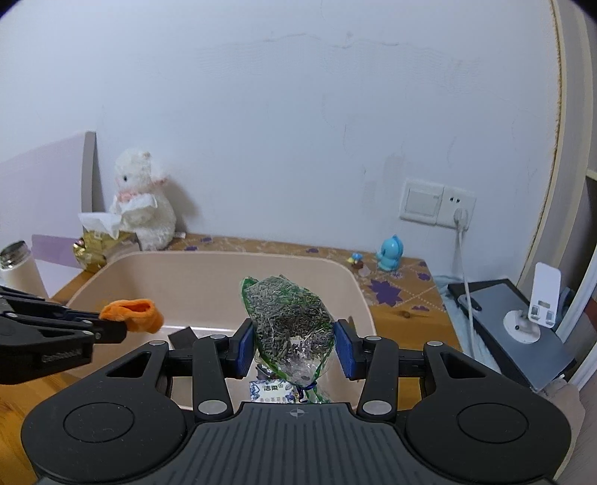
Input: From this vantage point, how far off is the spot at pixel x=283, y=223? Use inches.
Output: Roughly 24.2 inches from the viewpoint.
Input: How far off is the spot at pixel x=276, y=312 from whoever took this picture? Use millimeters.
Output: I'd say 130 millimeters.
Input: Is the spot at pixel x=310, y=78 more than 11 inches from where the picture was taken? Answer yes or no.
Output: yes
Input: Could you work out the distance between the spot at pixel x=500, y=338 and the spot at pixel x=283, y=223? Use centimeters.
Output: That's roughly 51.8 centimeters.
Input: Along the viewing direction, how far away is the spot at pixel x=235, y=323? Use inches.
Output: 14.2 inches or so.
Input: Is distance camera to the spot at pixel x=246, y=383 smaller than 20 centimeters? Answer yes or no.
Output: no
